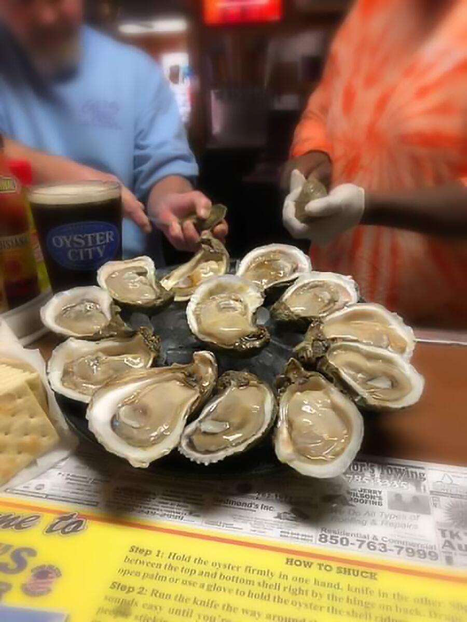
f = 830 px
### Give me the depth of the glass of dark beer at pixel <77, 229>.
86.6 centimetres

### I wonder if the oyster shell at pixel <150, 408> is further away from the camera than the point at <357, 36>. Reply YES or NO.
NO

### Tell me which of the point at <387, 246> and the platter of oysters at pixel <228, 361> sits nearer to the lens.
the platter of oysters at pixel <228, 361>

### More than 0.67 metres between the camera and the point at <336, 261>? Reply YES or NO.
YES

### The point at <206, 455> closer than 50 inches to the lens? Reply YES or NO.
YES

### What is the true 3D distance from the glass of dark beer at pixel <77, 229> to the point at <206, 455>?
34.5 centimetres

